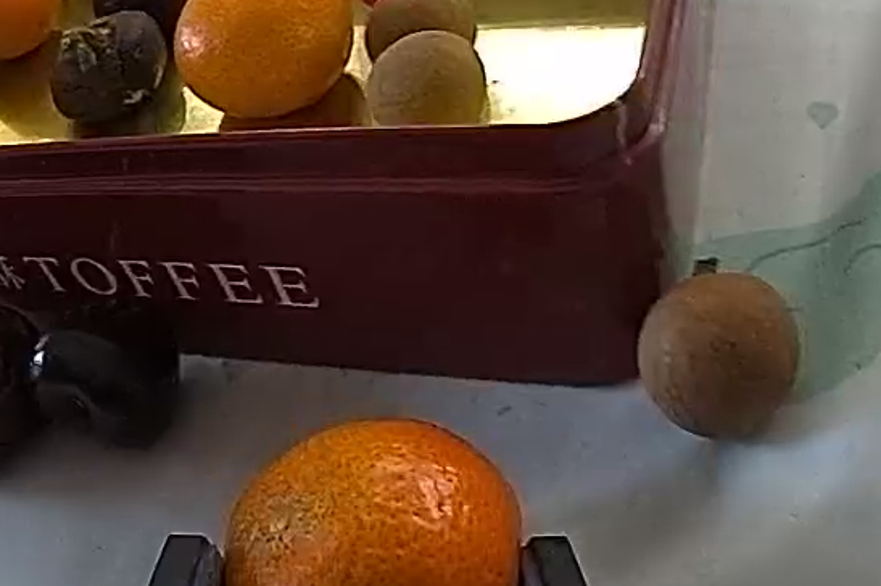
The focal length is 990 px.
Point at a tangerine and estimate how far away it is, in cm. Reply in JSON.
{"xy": [369, 551], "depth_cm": 10.4}
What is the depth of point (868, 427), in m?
0.13
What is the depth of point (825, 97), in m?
0.19
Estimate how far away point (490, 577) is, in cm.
10.8
